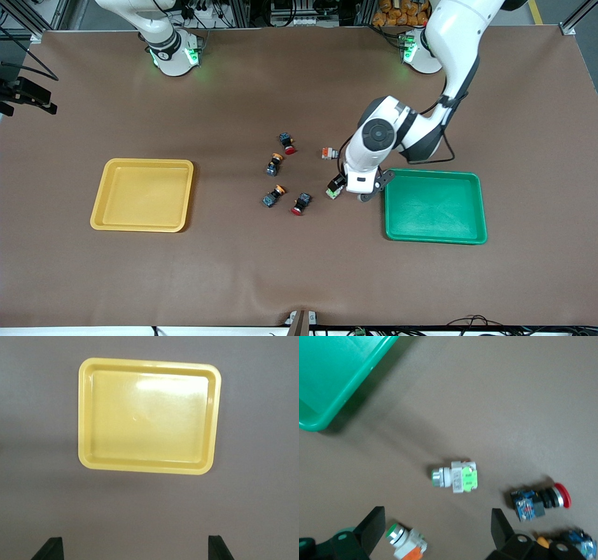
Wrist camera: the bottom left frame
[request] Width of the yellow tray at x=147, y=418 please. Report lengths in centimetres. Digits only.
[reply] 33.2
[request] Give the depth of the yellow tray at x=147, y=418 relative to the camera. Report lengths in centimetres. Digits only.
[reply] 61.4
